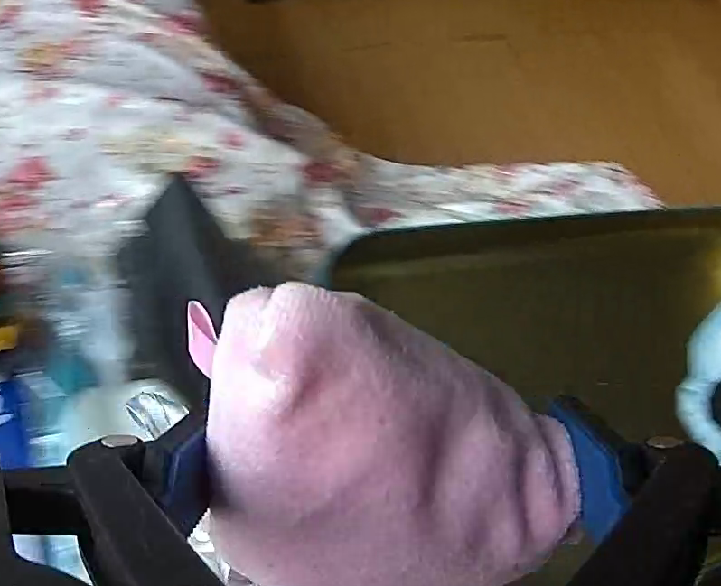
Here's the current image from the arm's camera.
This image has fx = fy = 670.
Operator: Give the depth of pixel <103, 476> relative to the camera.
a: 8.9 cm
b: 4.9 cm
Robot: a
Operator: Say the depth of pixel <196, 51>.
a: 80.8 cm
b: 21.1 cm
c: 41.3 cm
Robot: c
Operator: Find the distance between pixel <431, 45> and the camera.
a: 368.2 cm
b: 192.5 cm
c: 704.4 cm
d: 100.6 cm
Robot: d
Operator: Find the depth of pixel <229, 23>.
a: 99.1 cm
b: 51.3 cm
c: 26.6 cm
Robot: a
Operator: From where this photo was taken, how far away is pixel <136, 174>?
a: 35.2 cm
b: 63.3 cm
c: 203.8 cm
d: 113.5 cm
Robot: a
